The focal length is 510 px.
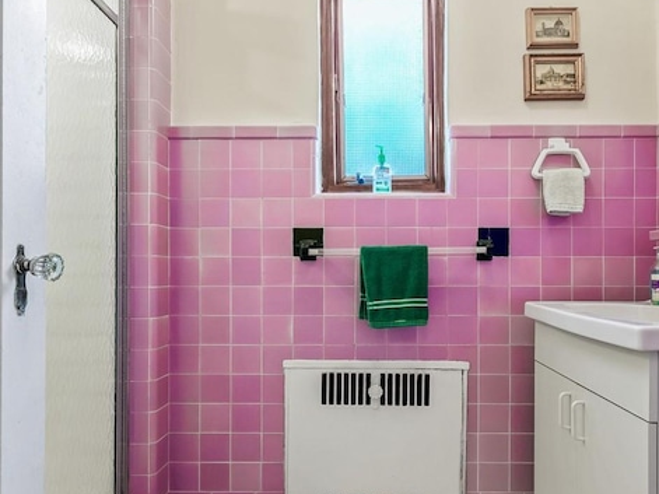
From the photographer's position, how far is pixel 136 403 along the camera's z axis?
1.64 metres

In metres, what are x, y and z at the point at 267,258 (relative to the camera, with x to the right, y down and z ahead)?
(-0.21, 0.04, 1.78)

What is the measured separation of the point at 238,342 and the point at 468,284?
82 cm

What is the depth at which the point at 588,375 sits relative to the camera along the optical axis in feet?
3.84

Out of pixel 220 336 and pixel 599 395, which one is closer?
pixel 599 395

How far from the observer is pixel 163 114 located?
178 cm

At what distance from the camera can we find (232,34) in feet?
6.03

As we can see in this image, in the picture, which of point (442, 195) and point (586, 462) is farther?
point (442, 195)

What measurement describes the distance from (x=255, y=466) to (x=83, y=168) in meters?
1.10

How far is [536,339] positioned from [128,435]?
1346mm

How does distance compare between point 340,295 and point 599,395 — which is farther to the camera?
point 340,295

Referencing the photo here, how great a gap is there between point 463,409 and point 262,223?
0.94 metres

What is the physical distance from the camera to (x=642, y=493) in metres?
0.92

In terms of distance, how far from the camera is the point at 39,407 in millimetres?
809

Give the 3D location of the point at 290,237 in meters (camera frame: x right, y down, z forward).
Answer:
(-0.13, -0.03, 1.78)

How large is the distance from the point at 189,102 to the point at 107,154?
0.37 m

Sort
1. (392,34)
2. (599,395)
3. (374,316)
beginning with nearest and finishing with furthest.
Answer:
(599,395) < (374,316) < (392,34)

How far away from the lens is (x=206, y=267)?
70.6 inches

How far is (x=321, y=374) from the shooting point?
1.72 m

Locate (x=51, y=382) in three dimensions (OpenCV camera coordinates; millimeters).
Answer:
(-679, 335, 1286)

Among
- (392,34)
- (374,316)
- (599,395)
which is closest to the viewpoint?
(599,395)

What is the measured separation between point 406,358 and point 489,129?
840 mm

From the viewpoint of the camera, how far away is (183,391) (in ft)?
5.85
